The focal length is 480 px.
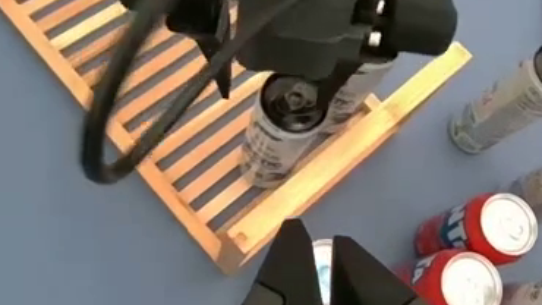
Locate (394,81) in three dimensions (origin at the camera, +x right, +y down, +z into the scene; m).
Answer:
(0.152, -0.087, 0.575)

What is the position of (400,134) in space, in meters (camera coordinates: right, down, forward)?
(0.153, -0.021, 0.550)

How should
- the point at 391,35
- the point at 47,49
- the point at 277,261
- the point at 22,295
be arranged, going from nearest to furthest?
the point at 277,261 < the point at 391,35 < the point at 22,295 < the point at 47,49

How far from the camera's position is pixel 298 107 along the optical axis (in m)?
0.355

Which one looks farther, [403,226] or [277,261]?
[403,226]

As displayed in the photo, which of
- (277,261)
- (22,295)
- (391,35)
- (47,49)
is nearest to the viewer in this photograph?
(277,261)

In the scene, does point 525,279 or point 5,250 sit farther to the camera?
point 525,279

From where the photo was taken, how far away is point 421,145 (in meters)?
0.549

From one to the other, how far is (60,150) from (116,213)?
0.287ft

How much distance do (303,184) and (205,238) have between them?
166mm

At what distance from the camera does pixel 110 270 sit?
44.3 centimetres

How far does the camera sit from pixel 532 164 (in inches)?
22.21

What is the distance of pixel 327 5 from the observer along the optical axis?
0.225 m

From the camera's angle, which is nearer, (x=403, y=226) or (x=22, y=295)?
(x=22, y=295)

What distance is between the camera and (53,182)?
465 mm

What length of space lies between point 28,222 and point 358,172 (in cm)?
33.9

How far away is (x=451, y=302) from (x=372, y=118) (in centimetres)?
15.9

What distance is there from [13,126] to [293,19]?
1.223 ft

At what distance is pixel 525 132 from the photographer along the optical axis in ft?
1.903

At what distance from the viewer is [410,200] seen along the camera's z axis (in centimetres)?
52.2

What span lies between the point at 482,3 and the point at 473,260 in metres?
0.399

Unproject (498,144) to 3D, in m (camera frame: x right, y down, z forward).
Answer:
(0.280, -0.010, 0.568)

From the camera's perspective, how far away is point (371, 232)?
50.1cm
